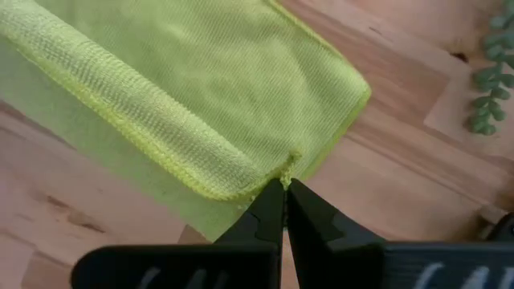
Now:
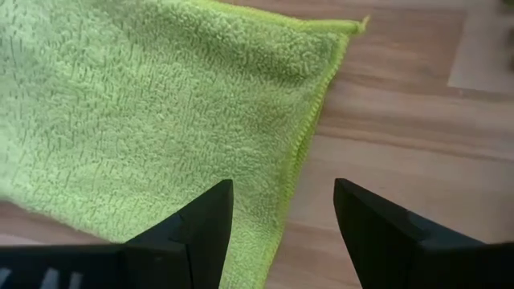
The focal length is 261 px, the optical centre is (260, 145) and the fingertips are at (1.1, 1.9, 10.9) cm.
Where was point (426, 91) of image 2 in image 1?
[408, 122]
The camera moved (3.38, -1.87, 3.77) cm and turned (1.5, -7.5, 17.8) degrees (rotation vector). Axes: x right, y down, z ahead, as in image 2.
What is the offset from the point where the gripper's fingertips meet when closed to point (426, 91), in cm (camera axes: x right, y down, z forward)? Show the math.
In image 1: (408, 122)
Lens distortion: small
Corrected for the turn = (408, 122) rotated by (-1.5, 7.5, -17.8) degrees = (441, 74)
Shift in y = 74 − 91 = -17 px
Pixels from centre = 74 − 145 = -71 px
Depth = (focal length × move down − pixels from centre × move ahead) / shift = (261 × (-1.87) − (-71) × 3.77) / (-17) = (-488.07 − (-267.67)) / (-17) = -220.4 / (-17) = 13.0 cm
Right of the camera = (x − centre x) × depth / focal length = (426 − 260) × 13.0 / 261 = 8.3 cm
Down from the camera = (y − centre y) × depth / focal length = (91 − 145) × 13.0 / 261 = -2.7 cm
Offset = (right, down, depth) − fingertips = (8.3, -2.7, 13.0) − (1.1, 1.9, 10.9) = (7.2, -4.6, 2.1) cm
Between the fingers? no
